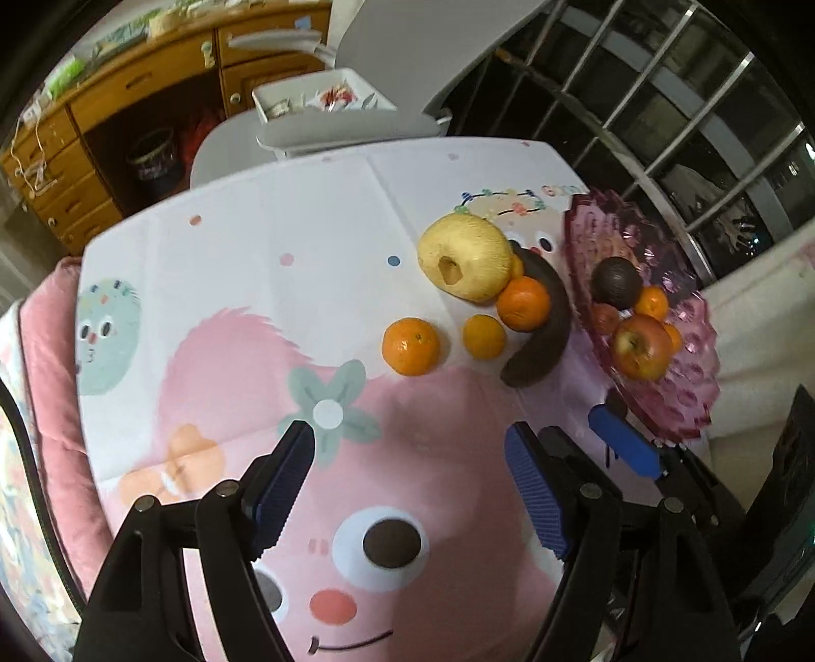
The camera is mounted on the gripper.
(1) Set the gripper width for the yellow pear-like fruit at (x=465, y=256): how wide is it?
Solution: 0.070 m
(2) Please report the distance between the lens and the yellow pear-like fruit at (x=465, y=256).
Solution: I'd say 0.205 m.
